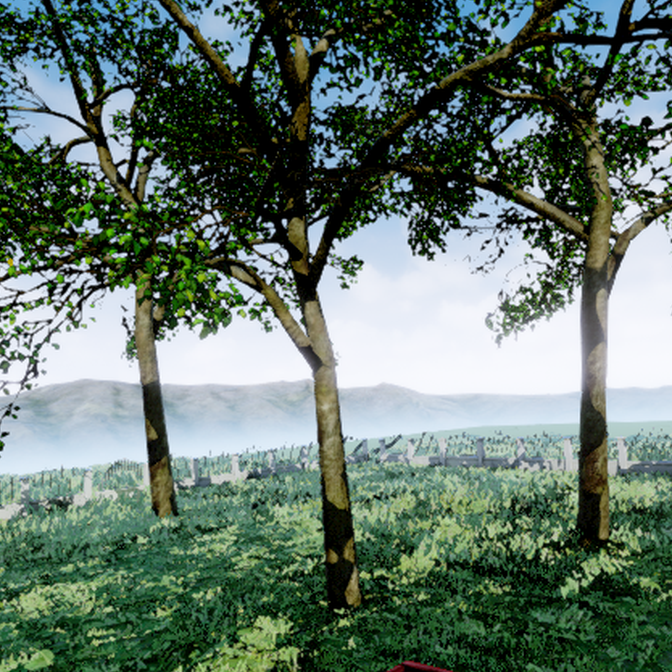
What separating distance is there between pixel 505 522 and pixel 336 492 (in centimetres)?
937

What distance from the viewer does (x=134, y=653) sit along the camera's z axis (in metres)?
10.1

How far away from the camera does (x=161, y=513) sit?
24.7 metres

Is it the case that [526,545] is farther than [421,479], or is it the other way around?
[421,479]

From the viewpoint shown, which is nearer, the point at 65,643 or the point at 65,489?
the point at 65,643

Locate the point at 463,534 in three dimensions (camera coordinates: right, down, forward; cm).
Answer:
(434, 675, 1674)

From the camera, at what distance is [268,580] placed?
14.3 metres

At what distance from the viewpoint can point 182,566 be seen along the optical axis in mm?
16395

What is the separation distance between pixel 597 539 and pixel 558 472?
15.1 m

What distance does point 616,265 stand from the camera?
16.2 metres

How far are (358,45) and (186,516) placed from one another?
1999 cm

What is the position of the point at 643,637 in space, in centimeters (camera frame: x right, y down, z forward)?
(587, 575, 905)

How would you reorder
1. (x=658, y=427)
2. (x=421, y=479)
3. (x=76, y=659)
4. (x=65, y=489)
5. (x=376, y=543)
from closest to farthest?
(x=76, y=659), (x=376, y=543), (x=421, y=479), (x=65, y=489), (x=658, y=427)

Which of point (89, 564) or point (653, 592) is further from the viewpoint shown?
point (89, 564)

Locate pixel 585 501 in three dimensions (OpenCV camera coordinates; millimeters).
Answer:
(7689, 5128, 15045)

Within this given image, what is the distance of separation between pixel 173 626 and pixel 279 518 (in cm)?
1208

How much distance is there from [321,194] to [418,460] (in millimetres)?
31588

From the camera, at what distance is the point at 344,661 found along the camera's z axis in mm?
9087

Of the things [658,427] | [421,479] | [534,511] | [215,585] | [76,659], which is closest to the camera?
[76,659]

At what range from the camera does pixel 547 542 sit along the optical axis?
49.9 feet

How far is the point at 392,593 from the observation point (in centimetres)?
1241

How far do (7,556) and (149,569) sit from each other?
738cm

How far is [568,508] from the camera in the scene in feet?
62.7
